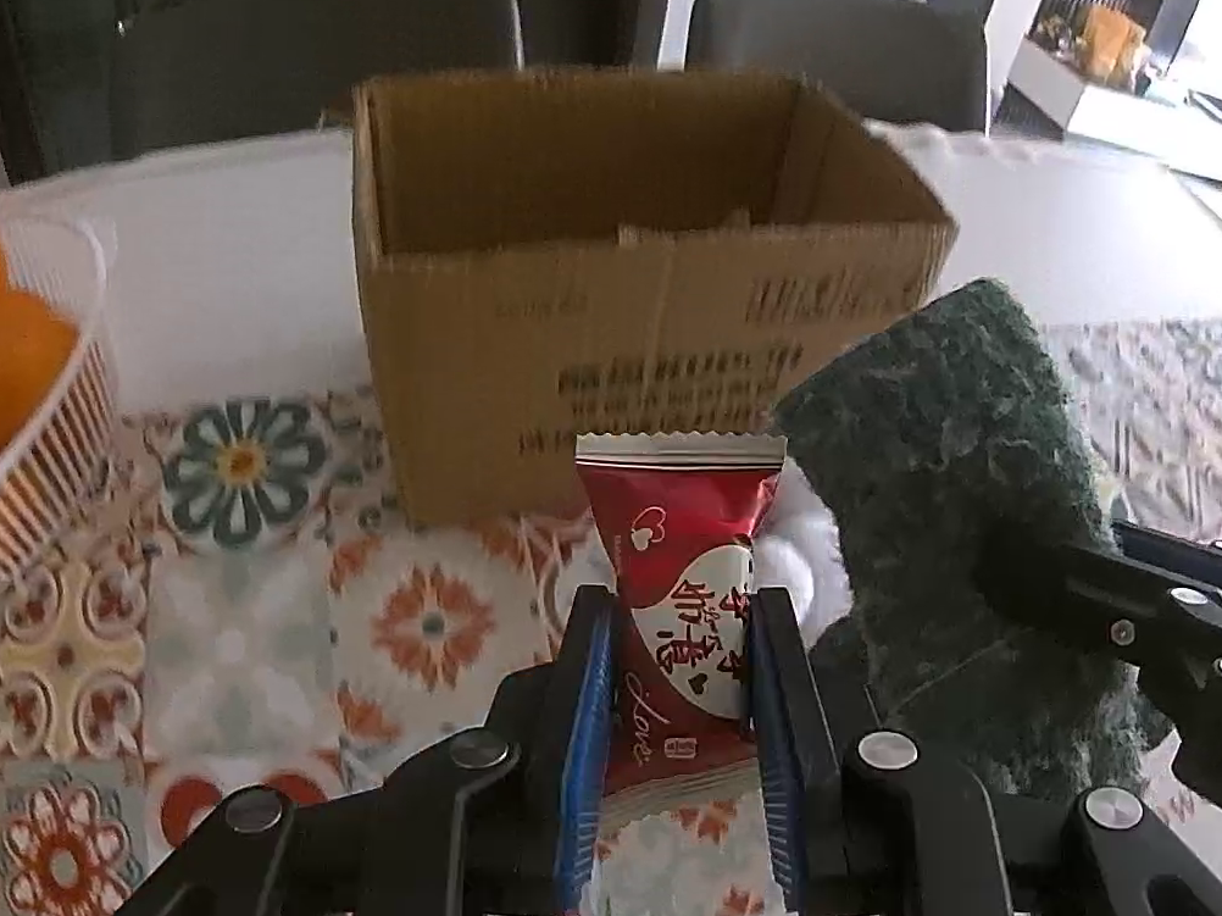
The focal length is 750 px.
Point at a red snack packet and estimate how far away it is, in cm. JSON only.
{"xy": [678, 503], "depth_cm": 11.9}
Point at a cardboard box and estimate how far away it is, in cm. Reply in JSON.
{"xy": [577, 249], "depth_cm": 23.4}
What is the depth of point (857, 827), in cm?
7.2
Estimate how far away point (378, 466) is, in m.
0.351
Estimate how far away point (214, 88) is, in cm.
49.4
